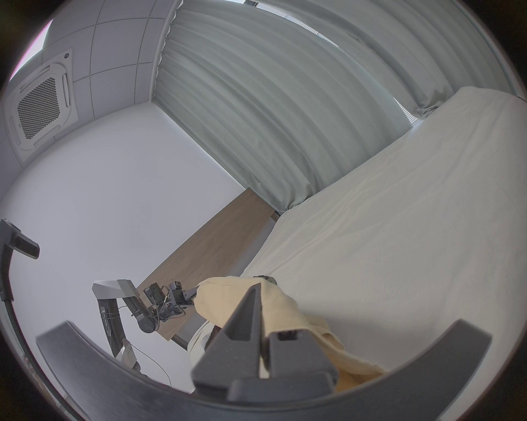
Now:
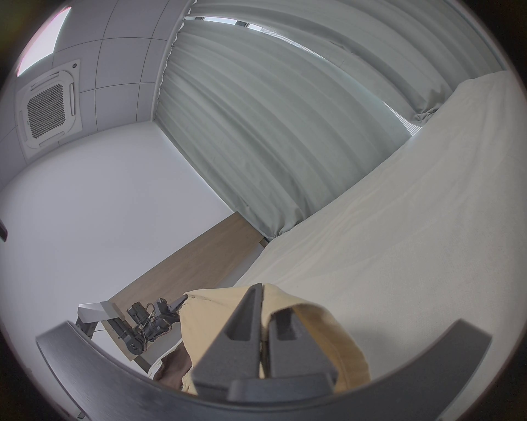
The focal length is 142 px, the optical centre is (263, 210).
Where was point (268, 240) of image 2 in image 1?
[279, 214]
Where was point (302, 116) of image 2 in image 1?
[317, 101]
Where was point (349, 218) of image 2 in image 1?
[361, 194]
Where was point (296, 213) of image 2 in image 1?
[307, 188]
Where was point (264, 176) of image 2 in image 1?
[277, 154]
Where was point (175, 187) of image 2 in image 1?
[186, 168]
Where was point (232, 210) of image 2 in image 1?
[244, 187]
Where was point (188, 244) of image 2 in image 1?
[209, 221]
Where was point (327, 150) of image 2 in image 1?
[338, 133]
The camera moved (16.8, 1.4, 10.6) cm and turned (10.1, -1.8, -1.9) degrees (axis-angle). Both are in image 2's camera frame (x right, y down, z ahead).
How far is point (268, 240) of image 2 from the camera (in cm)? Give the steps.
Match in image 1: (279, 214)
Lens distortion: small
Corrected for the turn = (279, 214) rotated by (-10.1, 1.8, 1.9) degrees = (283, 240)
Shift in x = 283 - 268 = 15 px
Pixels from centre = 283 - 263 = 20 px
Depth = (focal length * move right - pixels from centre * move ahead) / shift = (142 * 16.8 - 20 * 10.6) / 15 = (2385.6 - 212) / 15 = 2173.6 / 15 = 144.9 cm
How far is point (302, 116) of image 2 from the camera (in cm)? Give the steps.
Match in image 1: (317, 101)
Lens distortion: too large to triangulate
Estimated depth ≈ 79.0 cm
